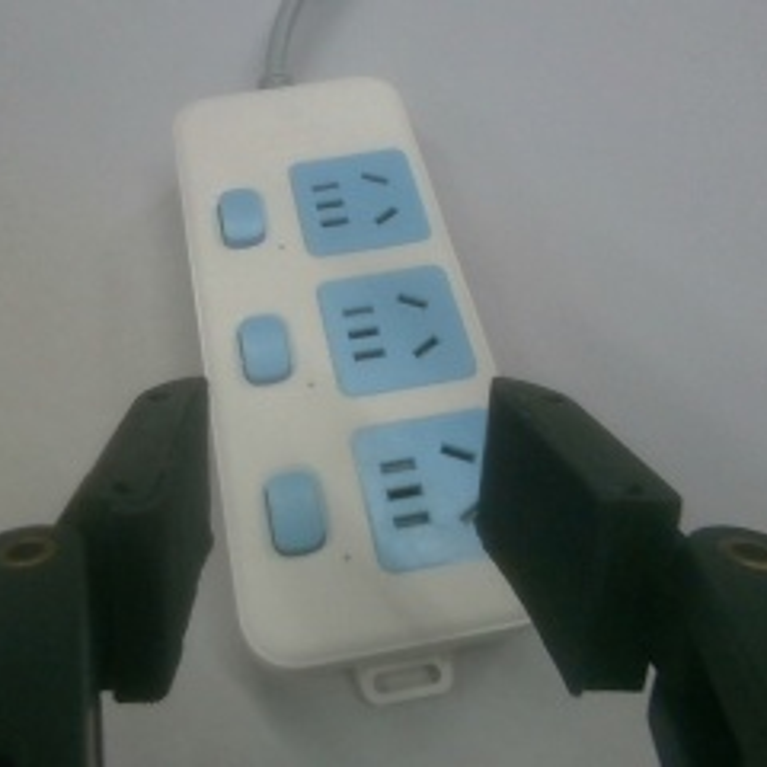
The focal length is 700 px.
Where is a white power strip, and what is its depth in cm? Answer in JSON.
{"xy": [346, 353], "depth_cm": 17.3}
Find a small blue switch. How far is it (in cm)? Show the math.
Location: (295, 503)
Edge pixels: (295, 471), (295, 554)
Span in pixels = 554 - 471 = 83 px
Actual span ~ 1.8 cm
Distance from the camera = focal length * actual span / span in pixels = 700 * 1.8 / 83 = 15.2 cm
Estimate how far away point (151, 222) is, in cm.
23.1
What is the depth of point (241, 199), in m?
0.194
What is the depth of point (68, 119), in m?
0.252
